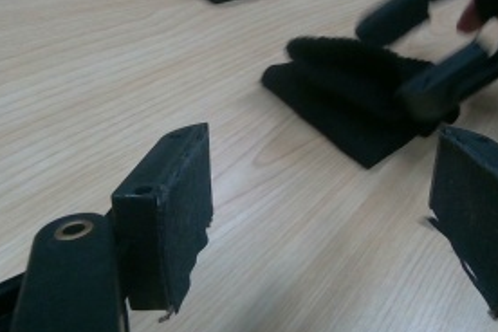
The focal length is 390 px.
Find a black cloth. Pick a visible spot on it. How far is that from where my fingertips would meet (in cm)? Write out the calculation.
Where the fingertips would meet: at (320, 167), depth ≈ 11.4 cm
Black cloth: at (341, 80), depth ≈ 20.1 cm
Forward = object depth - fingertip depth = 20.1 - 11.4 = 8.7 cm
Right of the fingertips ≈ 1.9 cm
Down from the fingertips ≈ -3.9 cm
Distance = sqrt(forward^2 + right^2 + down^2) = sqrt(8.7^2 + 1.9^2 + (-3.9)^2) = 9.7 cm
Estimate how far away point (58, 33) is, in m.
0.215
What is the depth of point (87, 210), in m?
0.143
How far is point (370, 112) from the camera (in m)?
0.212
